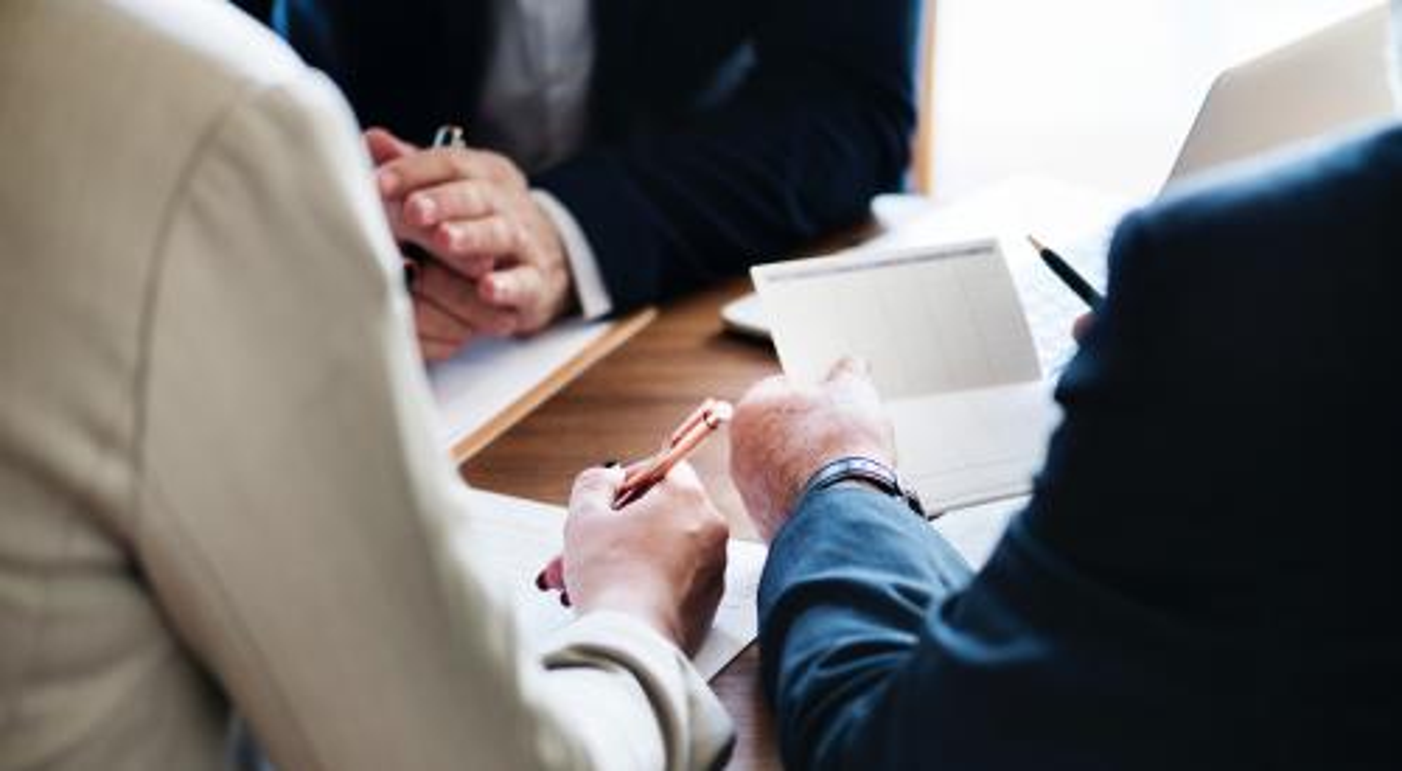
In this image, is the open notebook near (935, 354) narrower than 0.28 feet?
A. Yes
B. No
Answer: B. No
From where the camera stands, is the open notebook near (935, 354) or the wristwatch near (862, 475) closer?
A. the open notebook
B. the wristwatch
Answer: B. the wristwatch
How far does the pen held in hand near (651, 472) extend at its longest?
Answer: 0.5 feet
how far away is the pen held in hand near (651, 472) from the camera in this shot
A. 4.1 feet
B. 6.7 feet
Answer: A. 4.1 feet
